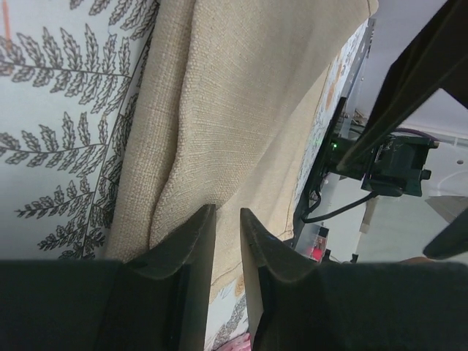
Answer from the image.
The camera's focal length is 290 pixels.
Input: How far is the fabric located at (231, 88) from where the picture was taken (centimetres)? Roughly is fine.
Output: 13 cm
